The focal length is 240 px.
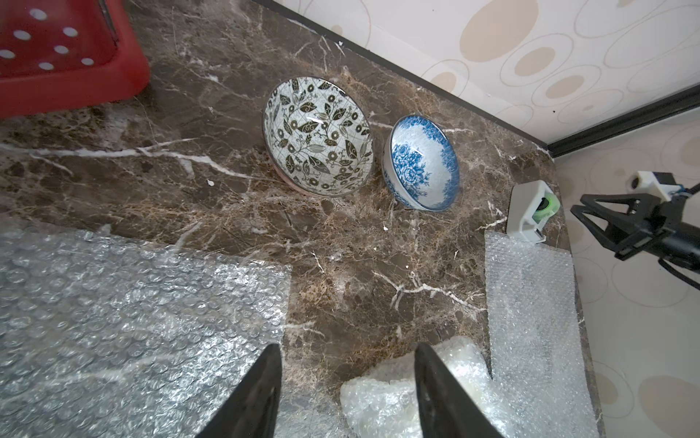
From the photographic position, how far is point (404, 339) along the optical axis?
0.30m

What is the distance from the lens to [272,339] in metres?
0.23

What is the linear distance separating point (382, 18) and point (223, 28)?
0.737ft

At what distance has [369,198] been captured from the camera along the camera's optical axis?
31.9 centimetres

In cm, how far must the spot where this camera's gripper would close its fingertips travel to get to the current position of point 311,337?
17.2

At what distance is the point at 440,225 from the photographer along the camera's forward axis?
37.5 cm

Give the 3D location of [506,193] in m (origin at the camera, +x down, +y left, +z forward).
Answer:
(-0.047, -0.315, 0.483)

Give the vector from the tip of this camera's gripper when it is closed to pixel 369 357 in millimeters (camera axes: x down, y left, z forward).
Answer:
(96, -26, 183)

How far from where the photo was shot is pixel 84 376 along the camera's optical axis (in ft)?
0.56

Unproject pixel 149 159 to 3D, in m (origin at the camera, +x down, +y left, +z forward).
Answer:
(-0.049, 0.172, 0.214)

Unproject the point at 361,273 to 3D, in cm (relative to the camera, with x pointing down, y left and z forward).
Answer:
(6.1, -1.8, 29.3)

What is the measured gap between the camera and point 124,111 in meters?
0.21

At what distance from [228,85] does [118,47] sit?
9.0 cm

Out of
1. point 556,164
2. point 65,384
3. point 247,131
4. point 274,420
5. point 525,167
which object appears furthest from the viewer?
point 556,164

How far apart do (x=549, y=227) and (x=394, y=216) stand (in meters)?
0.44

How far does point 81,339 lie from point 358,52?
41.6 cm

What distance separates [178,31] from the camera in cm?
24.5

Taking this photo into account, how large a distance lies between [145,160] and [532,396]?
23.71 inches

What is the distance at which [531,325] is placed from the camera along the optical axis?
0.43m

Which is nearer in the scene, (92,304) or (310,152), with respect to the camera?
(92,304)

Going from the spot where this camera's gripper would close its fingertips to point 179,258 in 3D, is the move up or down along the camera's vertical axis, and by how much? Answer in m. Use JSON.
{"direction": "up", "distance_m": 0.019}

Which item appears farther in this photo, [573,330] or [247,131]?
[573,330]

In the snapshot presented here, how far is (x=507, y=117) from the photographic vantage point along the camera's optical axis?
22.16 inches

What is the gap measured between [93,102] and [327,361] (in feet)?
0.96

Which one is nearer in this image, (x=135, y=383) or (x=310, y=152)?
(x=135, y=383)

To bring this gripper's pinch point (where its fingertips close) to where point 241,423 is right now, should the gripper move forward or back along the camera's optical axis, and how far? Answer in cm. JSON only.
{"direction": "back", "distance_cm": 3.3}

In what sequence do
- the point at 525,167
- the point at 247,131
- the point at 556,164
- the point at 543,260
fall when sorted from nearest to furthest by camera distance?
the point at 247,131, the point at 543,260, the point at 525,167, the point at 556,164
